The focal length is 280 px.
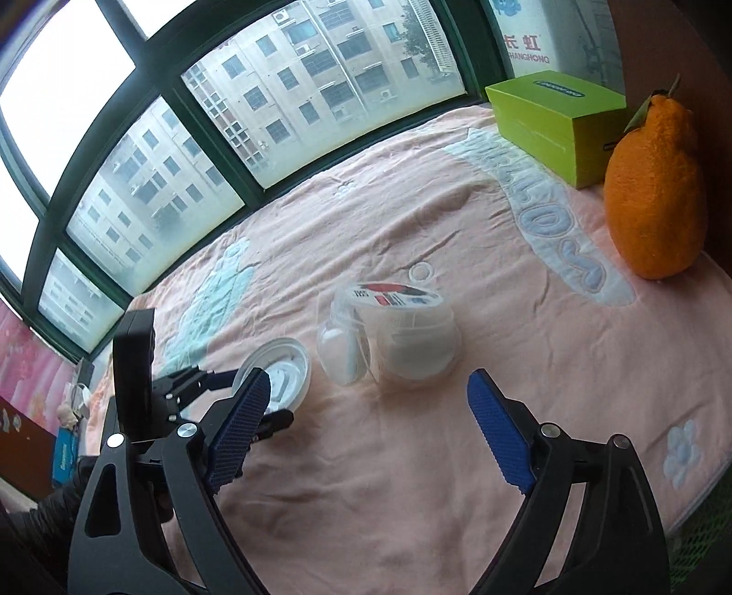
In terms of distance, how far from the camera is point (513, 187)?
286mm

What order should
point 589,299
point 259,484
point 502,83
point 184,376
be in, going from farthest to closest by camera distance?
point 502,83
point 184,376
point 259,484
point 589,299

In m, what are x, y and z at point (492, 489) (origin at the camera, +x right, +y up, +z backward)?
(0.076, -0.119, -0.131)

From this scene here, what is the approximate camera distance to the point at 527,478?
5.8 cm

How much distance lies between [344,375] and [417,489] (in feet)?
0.311

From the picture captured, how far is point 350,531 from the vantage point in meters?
0.147

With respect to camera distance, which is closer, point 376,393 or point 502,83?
point 376,393

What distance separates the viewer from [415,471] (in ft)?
0.528

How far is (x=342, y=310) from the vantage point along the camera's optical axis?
190 millimetres

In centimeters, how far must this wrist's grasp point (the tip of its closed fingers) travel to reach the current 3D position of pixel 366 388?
9.7

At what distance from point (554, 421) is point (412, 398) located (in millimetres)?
104

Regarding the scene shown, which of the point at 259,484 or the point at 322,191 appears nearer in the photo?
the point at 259,484

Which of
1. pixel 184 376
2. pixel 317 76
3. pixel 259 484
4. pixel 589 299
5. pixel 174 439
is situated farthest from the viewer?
pixel 317 76

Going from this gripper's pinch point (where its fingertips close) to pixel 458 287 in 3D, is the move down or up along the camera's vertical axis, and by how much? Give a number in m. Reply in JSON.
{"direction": "up", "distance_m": 0.044}

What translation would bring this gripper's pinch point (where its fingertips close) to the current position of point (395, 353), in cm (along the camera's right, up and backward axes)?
(1.7, -0.2, -5.4)

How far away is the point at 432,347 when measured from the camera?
194 millimetres

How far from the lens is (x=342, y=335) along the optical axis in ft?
0.618

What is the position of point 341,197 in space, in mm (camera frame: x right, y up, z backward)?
(-45, 164, -448)

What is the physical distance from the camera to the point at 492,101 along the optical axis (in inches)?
12.70

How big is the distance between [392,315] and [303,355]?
0.108 metres

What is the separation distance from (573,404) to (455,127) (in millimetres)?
501

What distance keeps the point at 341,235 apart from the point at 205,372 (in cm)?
24.3

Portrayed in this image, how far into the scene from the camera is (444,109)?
52.9cm

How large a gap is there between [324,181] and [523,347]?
465 millimetres

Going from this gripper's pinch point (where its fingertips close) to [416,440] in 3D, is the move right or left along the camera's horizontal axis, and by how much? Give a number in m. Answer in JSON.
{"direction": "right", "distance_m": 0.032}

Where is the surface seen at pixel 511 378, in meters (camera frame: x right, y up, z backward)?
(0.099, -0.057, -0.171)

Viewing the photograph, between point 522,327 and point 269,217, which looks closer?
point 522,327
